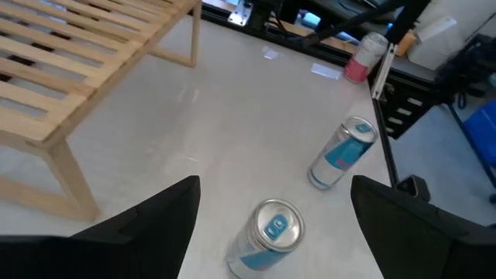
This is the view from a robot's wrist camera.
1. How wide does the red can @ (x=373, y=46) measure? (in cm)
Something like 5.9 centimetres.
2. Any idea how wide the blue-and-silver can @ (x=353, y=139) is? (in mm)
Maybe 48 millimetres.
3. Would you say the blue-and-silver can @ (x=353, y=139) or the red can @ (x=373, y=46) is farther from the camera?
It's the red can.
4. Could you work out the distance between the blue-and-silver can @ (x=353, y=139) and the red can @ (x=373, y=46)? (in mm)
Roughly 407 millimetres in a straight line.
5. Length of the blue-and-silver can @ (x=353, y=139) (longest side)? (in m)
Somewhere around 0.138 metres.
